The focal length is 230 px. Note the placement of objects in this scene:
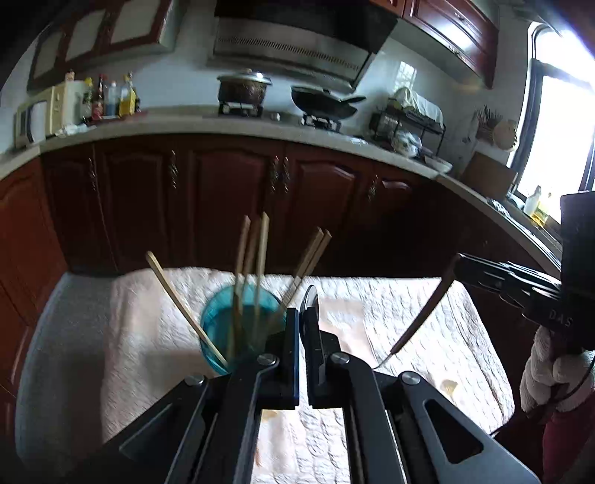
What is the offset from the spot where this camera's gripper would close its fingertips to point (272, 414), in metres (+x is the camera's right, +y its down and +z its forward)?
(-0.036, 0.195, 0.143)

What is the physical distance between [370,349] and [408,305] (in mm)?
158

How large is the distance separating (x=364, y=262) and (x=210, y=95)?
1.329 metres

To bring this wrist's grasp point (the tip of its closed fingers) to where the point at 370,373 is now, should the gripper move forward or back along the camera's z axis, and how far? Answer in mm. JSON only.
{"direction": "back", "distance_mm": 61}

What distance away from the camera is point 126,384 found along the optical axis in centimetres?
23.1

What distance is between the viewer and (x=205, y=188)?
0.824 m

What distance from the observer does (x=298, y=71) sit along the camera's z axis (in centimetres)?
99.6

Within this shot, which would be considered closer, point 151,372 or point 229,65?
point 151,372

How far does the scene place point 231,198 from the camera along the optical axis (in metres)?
0.880

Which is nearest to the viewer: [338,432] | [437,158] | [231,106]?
[338,432]

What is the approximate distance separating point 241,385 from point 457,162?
1.895 metres

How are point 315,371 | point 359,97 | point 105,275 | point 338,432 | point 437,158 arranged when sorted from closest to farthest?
point 315,371 < point 338,432 < point 359,97 < point 105,275 < point 437,158

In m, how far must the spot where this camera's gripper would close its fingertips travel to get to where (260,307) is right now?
0.170

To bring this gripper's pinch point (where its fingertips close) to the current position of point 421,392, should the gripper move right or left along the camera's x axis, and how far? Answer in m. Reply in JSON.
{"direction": "right", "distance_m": 0.041}

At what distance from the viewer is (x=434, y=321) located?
1.569ft

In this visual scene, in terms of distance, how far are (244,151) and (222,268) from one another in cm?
57.7

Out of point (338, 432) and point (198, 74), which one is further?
point (198, 74)

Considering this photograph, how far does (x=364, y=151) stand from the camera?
0.840m

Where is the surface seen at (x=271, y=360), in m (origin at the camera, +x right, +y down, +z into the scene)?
(-0.010, 0.039, 0.079)

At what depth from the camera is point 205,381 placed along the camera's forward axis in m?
0.067

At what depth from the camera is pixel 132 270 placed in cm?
96.8

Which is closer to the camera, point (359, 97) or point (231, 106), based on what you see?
point (359, 97)

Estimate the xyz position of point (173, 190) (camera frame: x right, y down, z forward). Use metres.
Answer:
(-0.495, -0.262, 0.792)

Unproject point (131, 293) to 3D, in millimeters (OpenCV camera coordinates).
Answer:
(-301, 68, 331)

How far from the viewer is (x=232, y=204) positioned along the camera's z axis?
0.896 m

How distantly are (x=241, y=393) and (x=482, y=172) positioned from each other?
5.709 feet

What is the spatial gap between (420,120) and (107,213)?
5.886 ft
